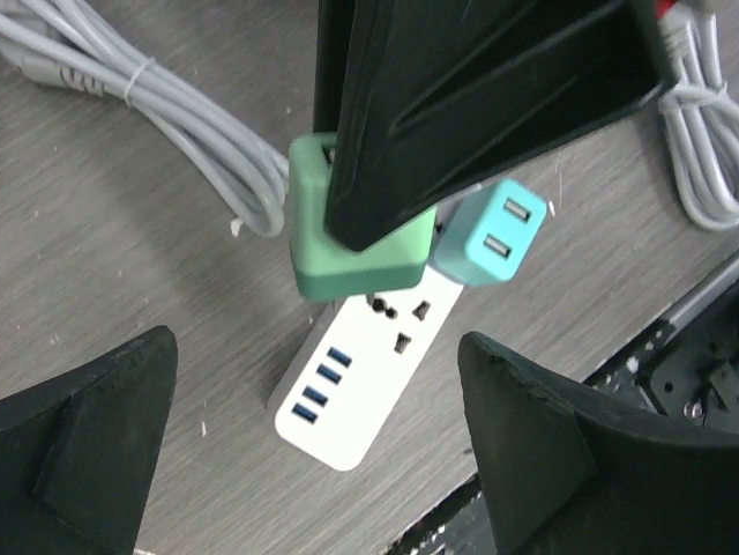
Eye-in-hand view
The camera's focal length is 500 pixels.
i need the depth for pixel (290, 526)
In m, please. 0.262
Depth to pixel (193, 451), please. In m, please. 0.248
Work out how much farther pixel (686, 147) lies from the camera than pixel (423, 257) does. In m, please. 0.159
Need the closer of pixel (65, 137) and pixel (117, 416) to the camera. pixel (117, 416)
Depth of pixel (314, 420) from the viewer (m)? 0.237
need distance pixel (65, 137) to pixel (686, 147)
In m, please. 0.346
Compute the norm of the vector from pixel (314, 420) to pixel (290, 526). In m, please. 0.071
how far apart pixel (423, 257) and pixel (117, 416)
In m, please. 0.093
